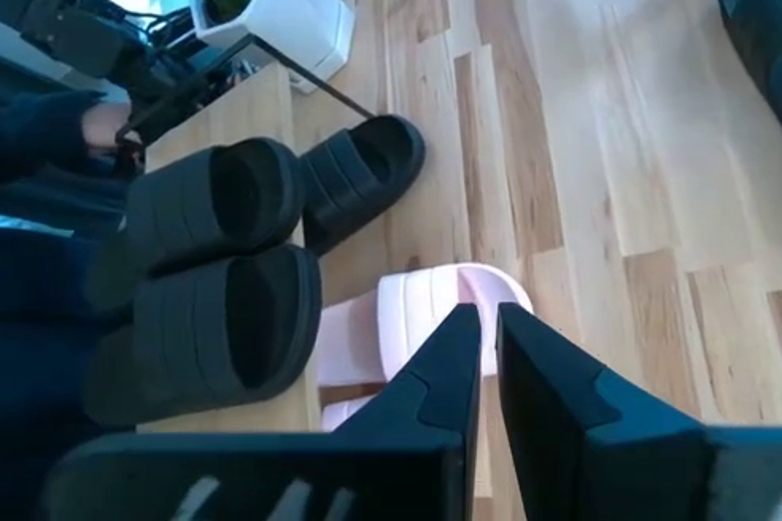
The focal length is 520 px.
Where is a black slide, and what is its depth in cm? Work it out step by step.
Location: (212, 353)
Edges: (186, 270), (219, 407)
Span in pixels = √((219 − 186)² + (407 − 270)²) = 141 px
Physical span ≈ 9.6 cm
Depth = focal length × physical span / span in pixels = 520 × 9.6 / 141 = 35.4 cm
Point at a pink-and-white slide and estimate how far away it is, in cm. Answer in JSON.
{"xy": [423, 296], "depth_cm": 43.4}
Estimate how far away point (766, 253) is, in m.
0.364
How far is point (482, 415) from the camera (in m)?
0.440
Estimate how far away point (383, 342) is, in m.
0.428
